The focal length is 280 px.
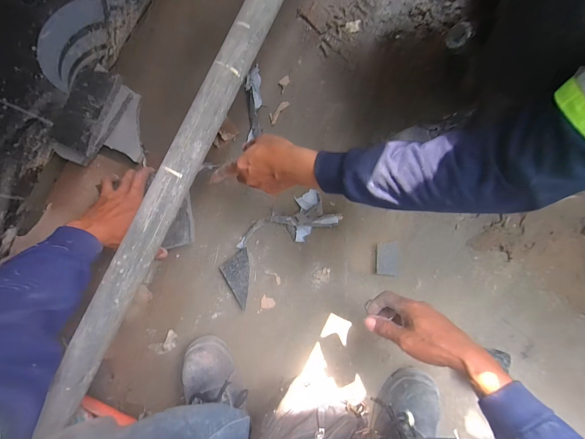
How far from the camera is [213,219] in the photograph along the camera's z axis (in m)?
0.611

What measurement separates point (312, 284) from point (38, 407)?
439 millimetres

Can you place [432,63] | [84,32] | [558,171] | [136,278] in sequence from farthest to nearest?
1. [432,63]
2. [84,32]
3. [136,278]
4. [558,171]

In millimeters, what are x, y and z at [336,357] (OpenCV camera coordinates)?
(92, 289, 589)

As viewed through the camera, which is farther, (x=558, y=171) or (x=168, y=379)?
(x=168, y=379)

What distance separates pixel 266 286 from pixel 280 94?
1.403 feet

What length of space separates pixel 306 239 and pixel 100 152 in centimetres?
48.8

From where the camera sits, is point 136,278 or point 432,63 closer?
point 136,278

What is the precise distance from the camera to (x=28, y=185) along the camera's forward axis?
1.915 ft

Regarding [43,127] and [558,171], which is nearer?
[558,171]

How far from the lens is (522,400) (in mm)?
317

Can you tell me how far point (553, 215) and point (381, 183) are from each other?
0.532 meters

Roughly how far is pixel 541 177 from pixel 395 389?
473 millimetres

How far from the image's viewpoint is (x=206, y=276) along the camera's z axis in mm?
608

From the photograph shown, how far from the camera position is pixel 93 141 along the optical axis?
0.586 meters

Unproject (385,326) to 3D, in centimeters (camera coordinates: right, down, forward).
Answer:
(14.0, 16.1, 42.6)

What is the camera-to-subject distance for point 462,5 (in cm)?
64.7

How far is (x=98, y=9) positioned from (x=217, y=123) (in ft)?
1.345

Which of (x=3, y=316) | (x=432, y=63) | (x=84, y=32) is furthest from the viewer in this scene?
(x=432, y=63)

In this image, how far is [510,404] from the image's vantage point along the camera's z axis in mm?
313

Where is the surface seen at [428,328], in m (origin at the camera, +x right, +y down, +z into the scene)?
(0.186, 0.149, 0.386)

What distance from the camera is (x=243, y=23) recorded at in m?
0.409

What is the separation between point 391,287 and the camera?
1.983 ft
